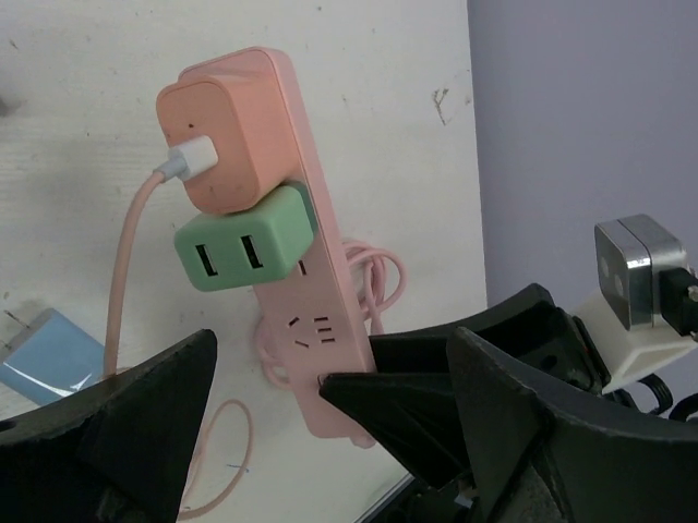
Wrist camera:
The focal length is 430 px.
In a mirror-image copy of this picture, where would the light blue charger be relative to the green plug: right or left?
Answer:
right
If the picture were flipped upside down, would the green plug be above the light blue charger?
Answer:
no
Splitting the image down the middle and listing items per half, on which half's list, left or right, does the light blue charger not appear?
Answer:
right
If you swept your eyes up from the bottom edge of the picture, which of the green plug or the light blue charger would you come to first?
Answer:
the light blue charger
